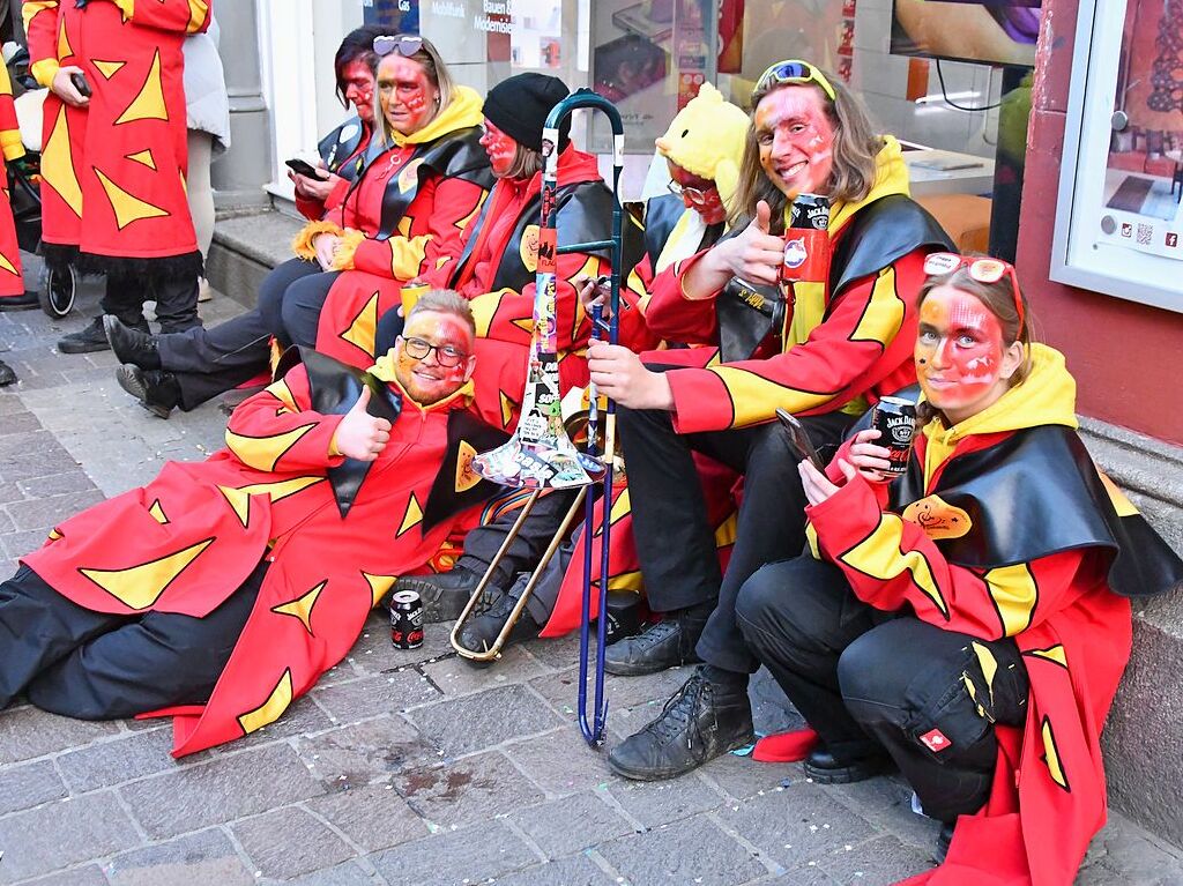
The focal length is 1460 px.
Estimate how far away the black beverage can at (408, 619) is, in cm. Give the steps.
Opposite edges: (406, 589), (407, 649)
Actual size ≈ 16.0 cm
Size in the image = √((407 - 406)² + (649 - 589)²) = 60 px
Depth = focal length × actual size / size in the image = 1460 × 16.0 / 60 = 389.3 cm
